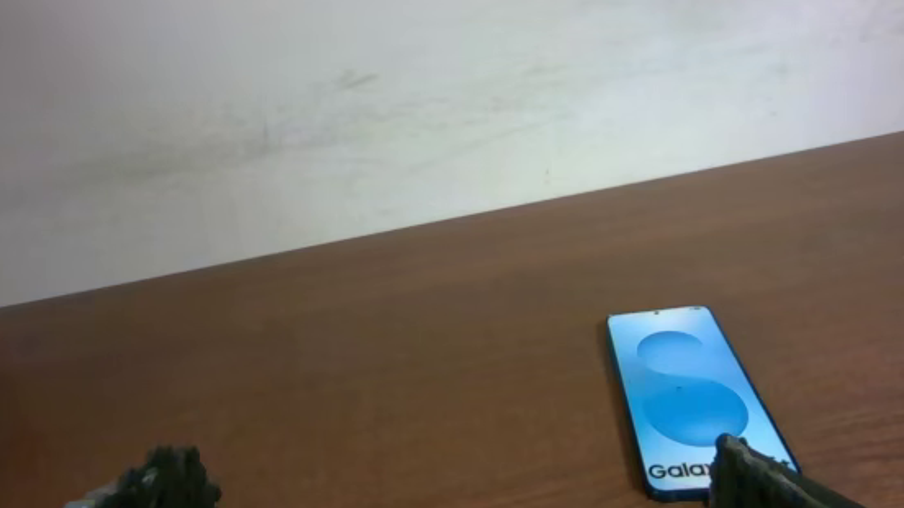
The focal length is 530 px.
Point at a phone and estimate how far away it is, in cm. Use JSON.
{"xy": [693, 399], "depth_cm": 31.6}
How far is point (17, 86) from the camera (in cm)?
51.9
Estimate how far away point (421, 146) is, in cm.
58.1
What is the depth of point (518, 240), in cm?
54.9
